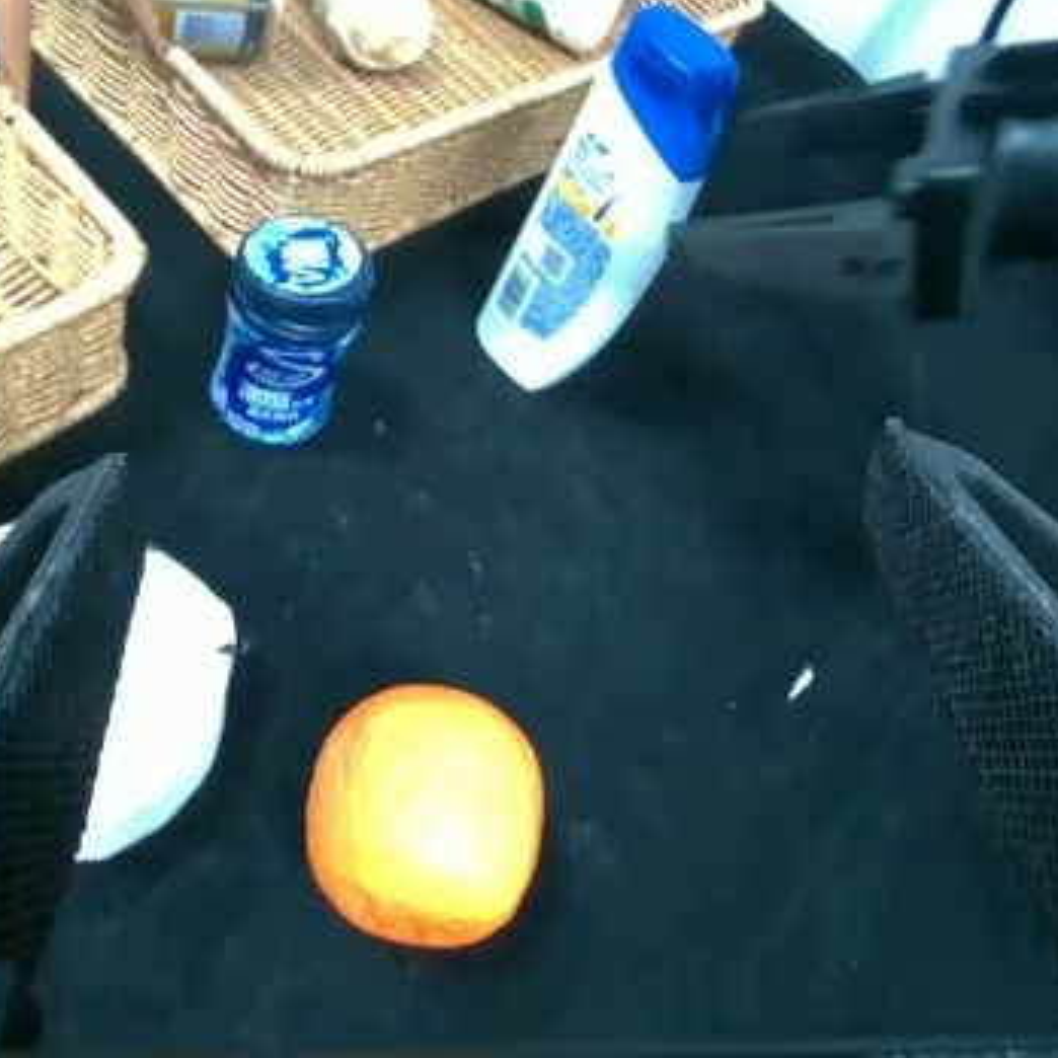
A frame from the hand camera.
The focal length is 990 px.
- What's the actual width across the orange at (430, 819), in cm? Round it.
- 7 centimeters
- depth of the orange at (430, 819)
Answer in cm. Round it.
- 27 centimeters
